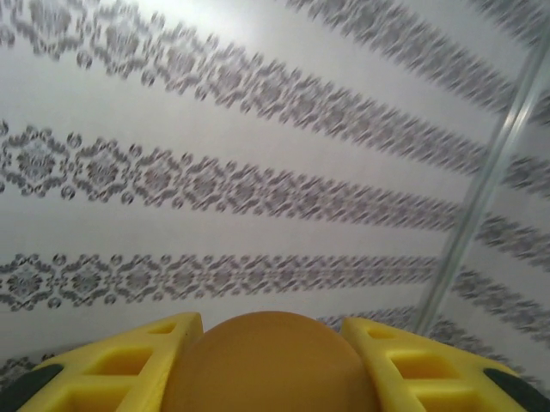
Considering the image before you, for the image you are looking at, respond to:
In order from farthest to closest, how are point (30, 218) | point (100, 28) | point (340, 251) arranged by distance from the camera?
point (340, 251)
point (30, 218)
point (100, 28)

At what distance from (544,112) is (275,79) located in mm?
597

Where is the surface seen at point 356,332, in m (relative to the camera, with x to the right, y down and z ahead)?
(0.022, 0.031, 0.085)

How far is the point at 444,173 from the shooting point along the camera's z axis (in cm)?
69.1

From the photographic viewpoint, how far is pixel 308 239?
0.562 meters

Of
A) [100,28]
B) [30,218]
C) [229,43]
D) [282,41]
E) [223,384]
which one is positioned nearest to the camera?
[223,384]

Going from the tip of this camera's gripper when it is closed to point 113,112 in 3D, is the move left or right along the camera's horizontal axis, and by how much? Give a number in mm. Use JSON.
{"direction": "left", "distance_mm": 162}

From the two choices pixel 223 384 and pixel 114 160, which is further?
pixel 114 160

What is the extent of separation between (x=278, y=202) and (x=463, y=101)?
16.80 inches

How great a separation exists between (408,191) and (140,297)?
508mm

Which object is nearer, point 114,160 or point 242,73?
point 114,160

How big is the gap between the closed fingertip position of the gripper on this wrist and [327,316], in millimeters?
610

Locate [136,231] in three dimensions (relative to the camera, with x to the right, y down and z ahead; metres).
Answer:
(-0.160, 0.027, 0.406)

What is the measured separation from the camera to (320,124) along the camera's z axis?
48.9cm

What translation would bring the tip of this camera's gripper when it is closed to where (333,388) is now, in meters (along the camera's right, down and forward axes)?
(0.013, 0.005, -0.021)

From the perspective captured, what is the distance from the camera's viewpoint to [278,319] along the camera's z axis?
0.294 feet

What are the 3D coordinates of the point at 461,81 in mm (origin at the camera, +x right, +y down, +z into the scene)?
(350, -234, 612)

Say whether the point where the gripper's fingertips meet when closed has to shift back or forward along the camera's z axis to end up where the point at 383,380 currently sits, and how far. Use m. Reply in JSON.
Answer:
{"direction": "back", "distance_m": 0.026}

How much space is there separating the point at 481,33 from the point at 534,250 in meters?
0.430

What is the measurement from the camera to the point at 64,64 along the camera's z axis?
0.312m

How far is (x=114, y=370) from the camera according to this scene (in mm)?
73

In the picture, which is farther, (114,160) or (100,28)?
(114,160)

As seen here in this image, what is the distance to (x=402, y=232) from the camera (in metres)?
0.690

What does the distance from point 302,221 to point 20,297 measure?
0.377 metres

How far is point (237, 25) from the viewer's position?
1.248 feet

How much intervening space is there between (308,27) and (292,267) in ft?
1.170

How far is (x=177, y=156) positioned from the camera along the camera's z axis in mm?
399
